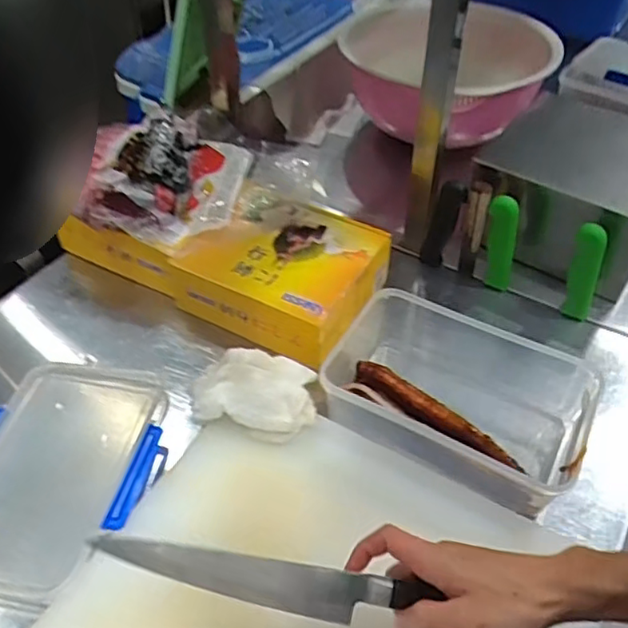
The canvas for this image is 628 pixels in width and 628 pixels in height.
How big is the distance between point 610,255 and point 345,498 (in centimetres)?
44.0

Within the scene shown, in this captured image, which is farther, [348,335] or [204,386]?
[348,335]

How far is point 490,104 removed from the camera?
85.4 centimetres

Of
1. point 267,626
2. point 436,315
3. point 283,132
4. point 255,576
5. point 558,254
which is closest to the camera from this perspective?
point 255,576

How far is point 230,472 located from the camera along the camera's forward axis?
59.0 centimetres

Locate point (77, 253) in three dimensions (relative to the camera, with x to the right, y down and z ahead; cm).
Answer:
(-31.5, -8.0, 81.5)

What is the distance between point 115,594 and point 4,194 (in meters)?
1.397

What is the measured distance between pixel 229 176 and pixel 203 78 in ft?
0.478

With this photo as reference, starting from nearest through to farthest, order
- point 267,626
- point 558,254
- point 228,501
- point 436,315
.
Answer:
1. point 267,626
2. point 228,501
3. point 436,315
4. point 558,254

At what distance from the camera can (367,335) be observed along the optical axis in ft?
2.329

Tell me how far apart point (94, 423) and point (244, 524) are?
0.202m

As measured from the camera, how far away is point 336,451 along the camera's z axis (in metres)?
0.589

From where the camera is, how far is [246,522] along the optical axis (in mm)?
571

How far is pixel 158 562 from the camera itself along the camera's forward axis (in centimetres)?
43.9

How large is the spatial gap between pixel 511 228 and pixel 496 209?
0.160ft

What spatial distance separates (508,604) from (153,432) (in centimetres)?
37.2

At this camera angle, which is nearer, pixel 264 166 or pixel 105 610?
pixel 105 610

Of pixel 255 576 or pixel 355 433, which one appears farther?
pixel 355 433

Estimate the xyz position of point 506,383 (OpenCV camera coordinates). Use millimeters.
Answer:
(214, 78, 680)

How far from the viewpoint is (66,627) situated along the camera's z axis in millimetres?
493

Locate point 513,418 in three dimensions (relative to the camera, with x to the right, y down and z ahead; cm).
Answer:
(22.3, 11.6, 68.3)

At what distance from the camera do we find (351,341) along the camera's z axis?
0.712 metres

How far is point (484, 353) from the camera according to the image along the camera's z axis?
2.245 feet
